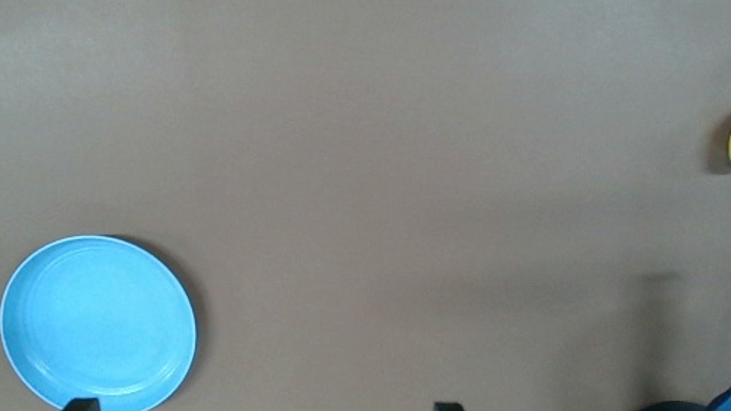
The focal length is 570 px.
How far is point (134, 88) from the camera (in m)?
0.54
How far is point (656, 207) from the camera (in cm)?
56.3
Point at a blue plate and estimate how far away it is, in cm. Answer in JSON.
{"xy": [96, 316], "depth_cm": 58.5}
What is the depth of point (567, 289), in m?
0.58
